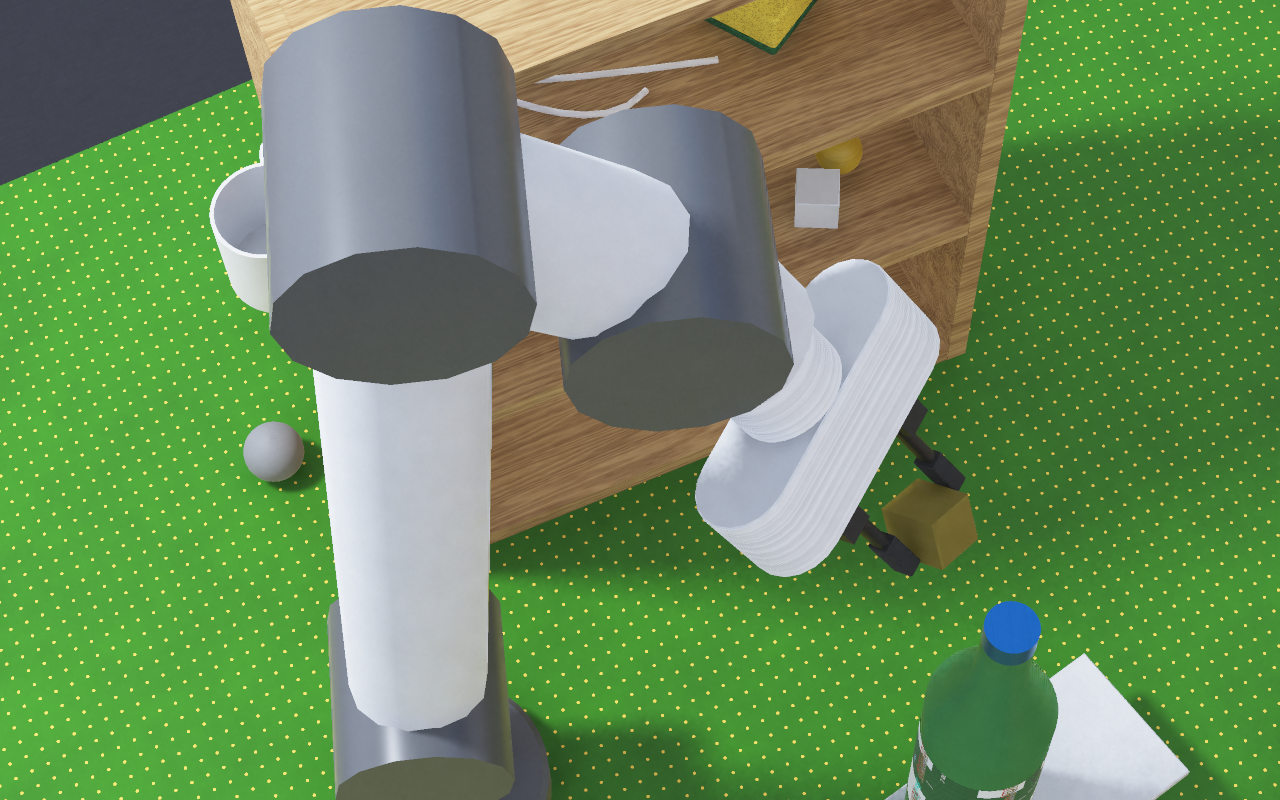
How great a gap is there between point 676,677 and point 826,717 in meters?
0.11

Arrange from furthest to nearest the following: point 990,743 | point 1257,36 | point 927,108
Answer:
1. point 1257,36
2. point 927,108
3. point 990,743

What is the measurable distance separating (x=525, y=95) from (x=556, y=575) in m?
0.39

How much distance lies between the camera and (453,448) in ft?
3.73

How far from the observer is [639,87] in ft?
4.85

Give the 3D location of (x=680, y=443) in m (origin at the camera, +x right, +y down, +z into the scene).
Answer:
(0.029, 0.031, 1.747)

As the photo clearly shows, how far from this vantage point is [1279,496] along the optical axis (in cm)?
173.1

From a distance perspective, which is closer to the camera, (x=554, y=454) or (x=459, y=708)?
(x=459, y=708)

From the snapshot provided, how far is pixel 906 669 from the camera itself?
167.7 centimetres

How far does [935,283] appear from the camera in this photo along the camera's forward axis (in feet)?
5.73

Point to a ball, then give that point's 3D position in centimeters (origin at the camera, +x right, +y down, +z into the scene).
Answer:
[273,451], at (-25.7, 3.6, 172.5)

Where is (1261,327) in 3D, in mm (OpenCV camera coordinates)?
(454, -53, 1795)

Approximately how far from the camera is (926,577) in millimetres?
1709

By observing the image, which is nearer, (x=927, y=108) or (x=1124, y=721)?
(x=927, y=108)

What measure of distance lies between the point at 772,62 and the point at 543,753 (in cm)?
48.0

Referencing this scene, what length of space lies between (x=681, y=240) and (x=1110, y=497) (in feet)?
2.34

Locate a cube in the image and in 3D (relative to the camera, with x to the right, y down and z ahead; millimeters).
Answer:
(817, 198), at (116, -132, 1605)

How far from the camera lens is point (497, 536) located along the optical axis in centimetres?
172.5

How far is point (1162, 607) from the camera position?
5.555 feet
